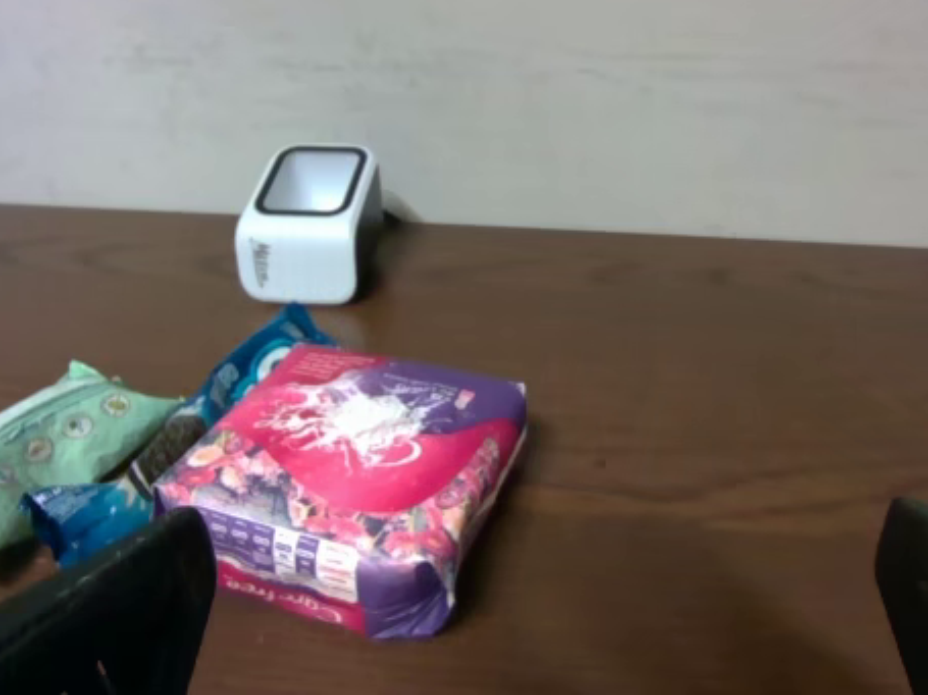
How far in the gripper's pointing direction does the mint-green packet lie beyond the fingertips in mm? Just the number.
=> 186
Is the gripper currently to the right of the mint-green packet, so that it must move left? Reply YES or NO.
=> YES
